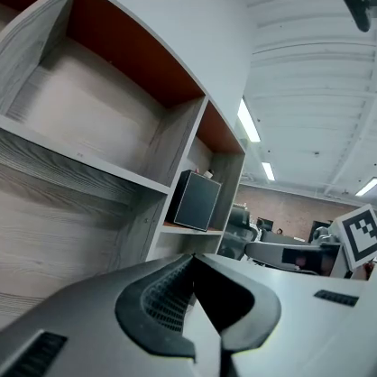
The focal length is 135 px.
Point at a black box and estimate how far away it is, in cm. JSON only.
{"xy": [194, 199], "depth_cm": 28.4}
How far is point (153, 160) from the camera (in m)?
0.282
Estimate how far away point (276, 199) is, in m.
4.230
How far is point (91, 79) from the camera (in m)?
0.188
